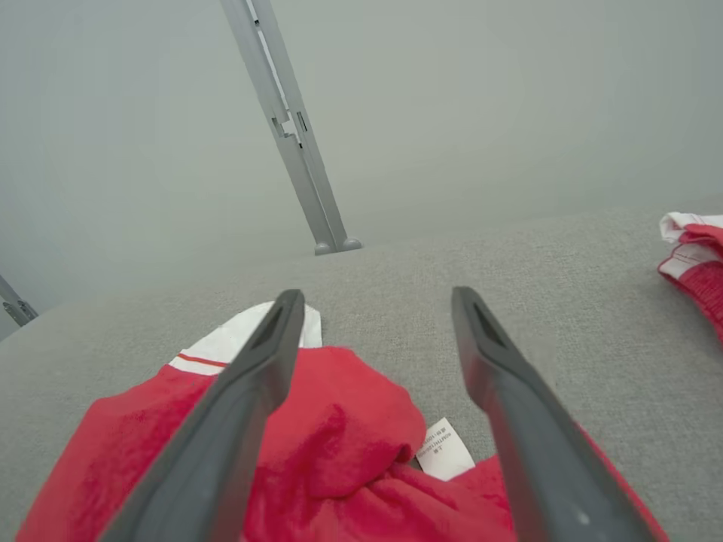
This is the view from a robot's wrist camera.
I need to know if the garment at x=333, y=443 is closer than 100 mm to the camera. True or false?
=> False
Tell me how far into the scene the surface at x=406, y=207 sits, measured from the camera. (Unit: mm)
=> 726 mm
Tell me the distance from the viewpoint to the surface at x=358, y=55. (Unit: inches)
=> 23.5 in
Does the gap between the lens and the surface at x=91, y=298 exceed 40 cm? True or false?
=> True
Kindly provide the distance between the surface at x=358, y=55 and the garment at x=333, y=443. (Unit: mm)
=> 602 mm
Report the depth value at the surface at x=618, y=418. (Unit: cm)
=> 19.6 cm
